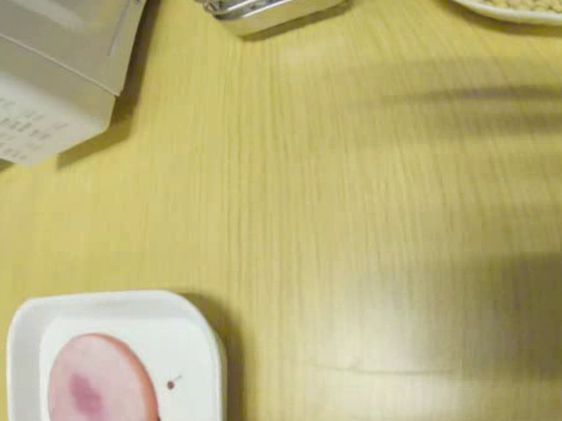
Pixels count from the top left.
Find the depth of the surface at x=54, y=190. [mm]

It's roughly 236 mm from the lens.

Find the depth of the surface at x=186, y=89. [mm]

It's roughly 212 mm from the lens.

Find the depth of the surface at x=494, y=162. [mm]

It's roughly 133 mm from the lens.

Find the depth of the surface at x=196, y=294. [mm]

It's roughly 163 mm from the lens.

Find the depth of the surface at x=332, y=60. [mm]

It's roughly 178 mm from the lens.

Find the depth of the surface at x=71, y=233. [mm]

It's roughly 212 mm from the lens.

